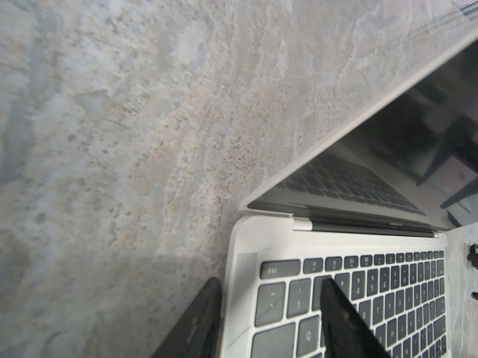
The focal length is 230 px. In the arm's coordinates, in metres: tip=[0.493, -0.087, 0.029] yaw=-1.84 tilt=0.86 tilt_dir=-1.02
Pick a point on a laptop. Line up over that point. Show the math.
Laptop: pixel (323, 217)
Spot straight below the gripper: (262, 281)
Error right in the picture ≈ 0.044 m
Error up in the picture ≈ 0.022 m
Picture right, in the arm's axes = (cos(yaw), sin(yaw)) = (cos(-1.84), sin(-1.84)) = (-0.266, -0.964)
Picture up, in the arm's axes = (-sin(yaw), cos(yaw)) = (0.964, -0.266)
Move = error right × picture right + error up × picture up = 0.044 × (-0.266, -0.964) + 0.022 × (0.964, -0.266) = (0.010, -0.048) m
New position = tip + move = (0.493, -0.087) + (0.010, -0.048) = (0.503, -0.135) m
Length of the move = √(0.010² + (-0.048)²) = 0.049 m
Already lined up (within 0.02 m)? 0.049 ≥ 0.02, so no
